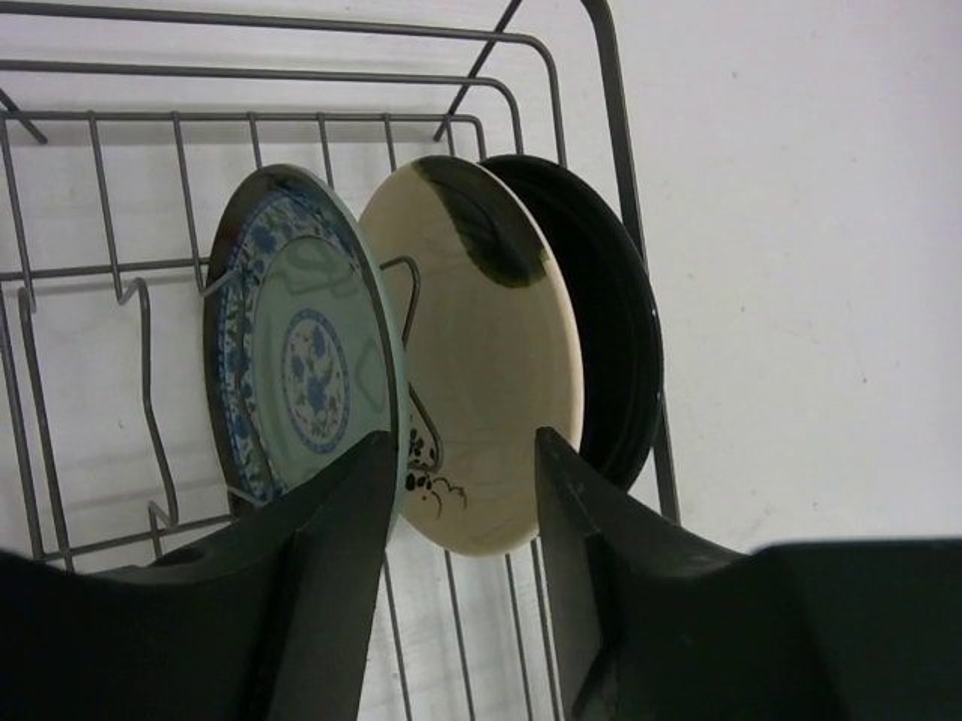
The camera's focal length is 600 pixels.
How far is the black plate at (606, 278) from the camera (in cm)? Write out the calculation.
True size ≈ 10.7 cm
Opposite edges: (543, 159), (646, 459)
Size in the image = √((646 - 543)² + (459 - 159)²) = 317 px
Depth = focal length × true size / size in the image = 600 × 10.7 / 317 = 20.3 cm
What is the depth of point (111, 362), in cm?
25.8
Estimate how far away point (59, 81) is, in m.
0.25
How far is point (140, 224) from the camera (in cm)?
26.2
